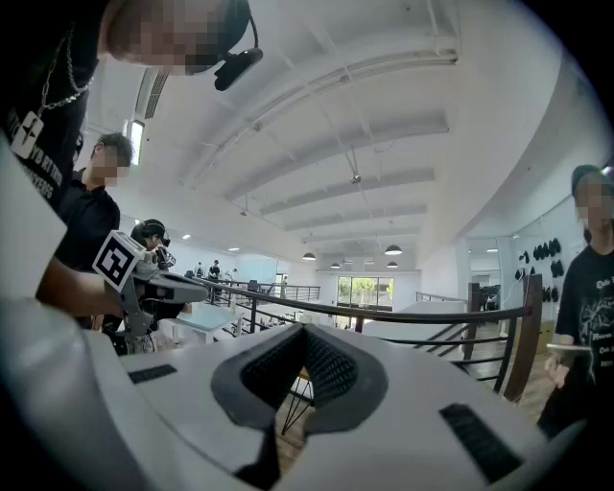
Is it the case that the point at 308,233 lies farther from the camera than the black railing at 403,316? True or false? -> True
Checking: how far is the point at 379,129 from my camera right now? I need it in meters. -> 1.867 m
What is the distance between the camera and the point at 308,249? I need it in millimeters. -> 6793 mm
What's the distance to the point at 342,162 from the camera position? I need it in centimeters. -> 283.1 cm
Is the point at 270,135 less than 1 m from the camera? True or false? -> False
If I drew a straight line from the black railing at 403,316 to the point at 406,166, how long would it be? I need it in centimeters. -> 323.3 cm
